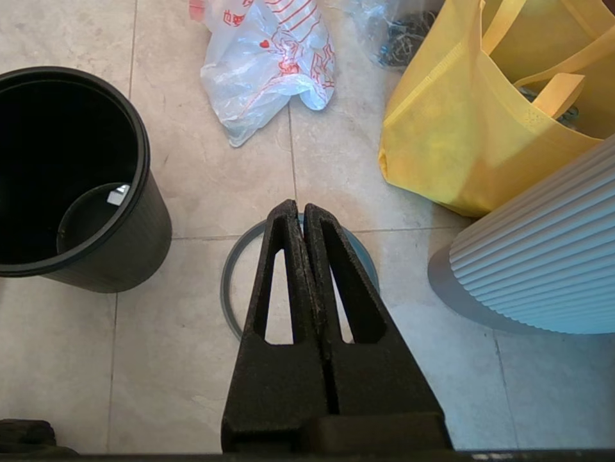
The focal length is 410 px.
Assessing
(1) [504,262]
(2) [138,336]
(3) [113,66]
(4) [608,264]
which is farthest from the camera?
(3) [113,66]

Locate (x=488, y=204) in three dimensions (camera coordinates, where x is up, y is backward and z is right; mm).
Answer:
(37, -616, 256)

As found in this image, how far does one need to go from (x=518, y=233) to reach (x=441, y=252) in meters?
0.20

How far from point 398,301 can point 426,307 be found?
48 mm

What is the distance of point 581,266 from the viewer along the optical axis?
0.42 metres

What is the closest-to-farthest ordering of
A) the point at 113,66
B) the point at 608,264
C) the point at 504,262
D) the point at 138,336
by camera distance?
the point at 608,264 < the point at 504,262 < the point at 138,336 < the point at 113,66

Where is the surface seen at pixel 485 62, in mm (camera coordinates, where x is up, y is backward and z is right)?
(174, -447, 183)

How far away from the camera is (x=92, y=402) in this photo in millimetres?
588

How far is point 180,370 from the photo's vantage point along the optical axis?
619 mm

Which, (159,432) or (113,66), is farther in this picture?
(113,66)

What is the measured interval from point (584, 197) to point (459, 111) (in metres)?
0.25

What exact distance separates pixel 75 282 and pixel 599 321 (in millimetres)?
633

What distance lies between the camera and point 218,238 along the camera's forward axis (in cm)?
69.3

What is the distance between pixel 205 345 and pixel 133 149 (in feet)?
1.03

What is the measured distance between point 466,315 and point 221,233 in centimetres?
42.3

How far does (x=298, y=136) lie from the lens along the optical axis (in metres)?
0.77

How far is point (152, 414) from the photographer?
594 mm

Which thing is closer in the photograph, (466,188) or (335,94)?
(466,188)

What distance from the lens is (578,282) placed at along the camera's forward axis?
44.4 centimetres

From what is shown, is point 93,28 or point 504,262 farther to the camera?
point 93,28

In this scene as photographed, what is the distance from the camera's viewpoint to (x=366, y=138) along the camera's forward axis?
2.579 feet

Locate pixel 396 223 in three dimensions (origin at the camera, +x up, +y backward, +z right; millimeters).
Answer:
(12, -741, 153)

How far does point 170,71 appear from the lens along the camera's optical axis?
0.79 meters
